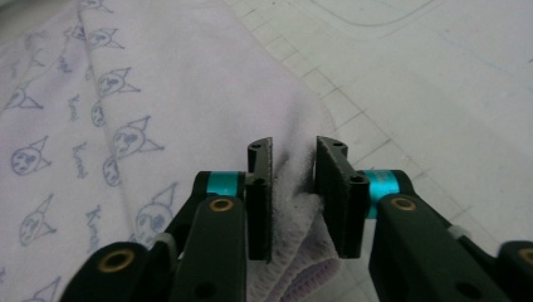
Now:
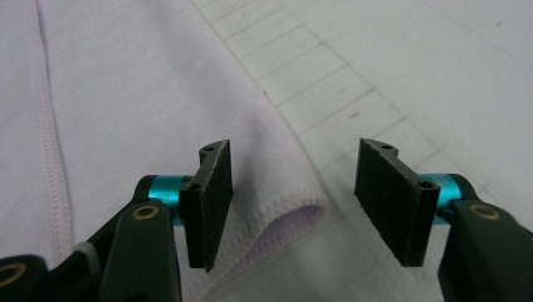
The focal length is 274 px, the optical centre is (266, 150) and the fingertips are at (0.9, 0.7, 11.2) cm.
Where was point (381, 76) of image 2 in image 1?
[398, 124]
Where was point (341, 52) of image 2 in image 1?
[355, 98]
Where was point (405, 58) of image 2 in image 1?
[424, 104]
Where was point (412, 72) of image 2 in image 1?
[433, 119]
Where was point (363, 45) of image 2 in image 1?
[379, 90]
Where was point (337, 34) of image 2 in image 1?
[351, 78]
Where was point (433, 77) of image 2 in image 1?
[455, 125]
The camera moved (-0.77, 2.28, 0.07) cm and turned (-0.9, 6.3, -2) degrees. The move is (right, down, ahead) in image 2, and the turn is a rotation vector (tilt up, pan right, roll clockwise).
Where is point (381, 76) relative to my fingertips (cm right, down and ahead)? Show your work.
In image 1: (398, 124)
Lens distortion: small
Without the rotation = (398, 124) rotated by (0.9, -6.3, 2) degrees = (364, 125)
Disparity in y = 125 − 76 = 49 px
Pixels from centre = 125 − 150 = -25 px
Depth = (focal length × move down − pixels from centre × move ahead) / disparity = (274 × 2.28 − (-25) × 0.07) / 49 = (624.72 − (-1.75)) / 49 = 626.47 / 49 = 12.8 cm
Right of the camera = (x − centre x) × depth / focal length = (381 − 266) × 12.8 / 274 = 5.4 cm
Down from the camera = (y − centre y) × depth / focal length = (76 − 150) × 12.8 / 274 = -3.5 cm
From the fingertips = (right, down, depth) − fingertips = (5.4, -3.5, 12.8) − (0.9, 0.7, 11.2) = (4.5, -4.2, 1.6) cm
Would closing now pinch that exact spot? no
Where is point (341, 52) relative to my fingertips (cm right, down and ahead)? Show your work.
In image 1: (355, 98)
Lens distortion: small
Without the rotation = (355, 98) rotated by (0.9, -6.3, 2) degrees = (325, 98)
Disparity in y = 98 − 52 = 46 px
Pixels from centre = 98 − 150 = -52 px
Depth = (focal length × move down − pixels from centre × move ahead) / disparity = (274 × 2.28 − (-52) × 0.07) / 46 = (624.72 − (-3.64)) / 46 = 628.36 / 46 = 13.7 cm
Right of the camera = (x − centre x) × depth / focal length = (341 − 266) × 13.7 / 274 = 3.8 cm
Down from the camera = (y − centre y) × depth / focal length = (52 − 150) × 13.7 / 274 = -4.9 cm
From the fingertips = (right, down, depth) − fingertips = (3.8, -4.9, 13.7) − (0.9, 0.7, 11.2) = (2.9, -5.6, 2.5) cm
Would closing now pinch that exact spot? no
